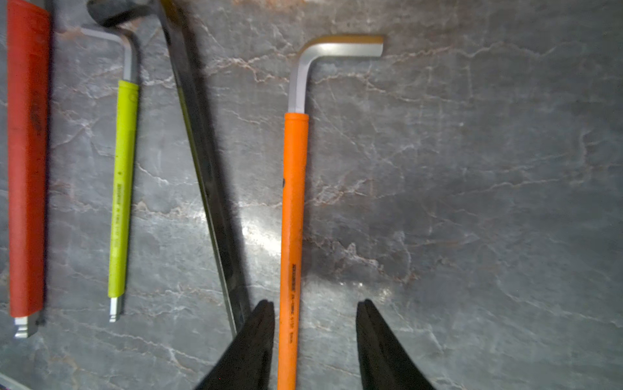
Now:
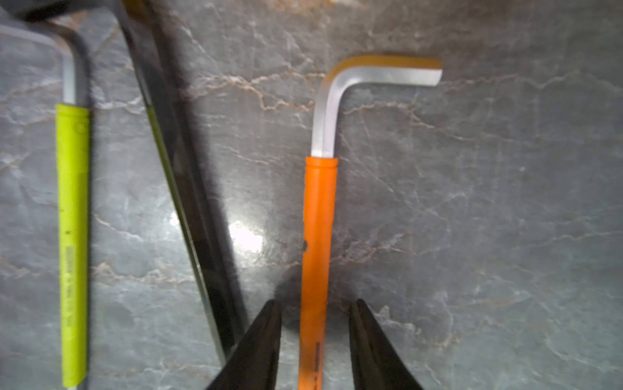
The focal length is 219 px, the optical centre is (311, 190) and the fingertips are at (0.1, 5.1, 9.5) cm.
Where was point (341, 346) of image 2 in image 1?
[317, 279]
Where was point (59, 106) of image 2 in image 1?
[120, 81]
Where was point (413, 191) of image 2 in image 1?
[371, 144]
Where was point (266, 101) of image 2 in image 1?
[258, 76]
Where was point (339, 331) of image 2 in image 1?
[315, 264]
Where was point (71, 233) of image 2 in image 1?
[122, 175]
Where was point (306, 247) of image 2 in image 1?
[285, 184]
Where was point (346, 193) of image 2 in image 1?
[318, 146]
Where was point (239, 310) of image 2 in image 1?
[237, 242]
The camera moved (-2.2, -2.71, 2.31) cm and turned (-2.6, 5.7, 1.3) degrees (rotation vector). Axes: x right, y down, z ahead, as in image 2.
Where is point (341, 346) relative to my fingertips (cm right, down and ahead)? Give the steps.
In image 1: (317, 279)
Lens distortion: small
With the camera's turn undone = (317, 279) rotated by (2.6, -5.7, -1.3) degrees = (297, 268)
Parallax in y = 268 - 346 = -78 px
Pixels from centre = 268 - 190 = 78 px
Depth = (focal length · move down - pixels from centre · move ahead) / parallax = (219 · (-2.71) - 78 · 2.31) / (-78) = (-593.49 - 180.18) / (-78) = -773.67 / (-78) = 9.9 cm
Right of the camera ≈ 1.4 cm
Down from the camera ≈ 6.6 cm
From the fingertips = (right, down, depth) - fingertips = (1.4, 6.6, 9.9) - (0.1, 5.1, 9.5) = (1.3, 1.5, 0.4) cm
Would closing now pinch that exact spot? maybe
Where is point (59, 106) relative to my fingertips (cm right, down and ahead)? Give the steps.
In image 1: (120, 81)
Lens distortion: small, but non-square pixels can throw off triangulation
Estimated depth ≈ 7.7 cm
Right of the camera ≈ -9.0 cm
Down from the camera ≈ -2.8 cm
From the fingertips = (right, down, depth) - fingertips = (-9.0, -2.8, 7.7) - (0.1, 5.1, 9.5) = (-9.1, -7.9, -1.8) cm
Would closing now pinch that exact spot? no
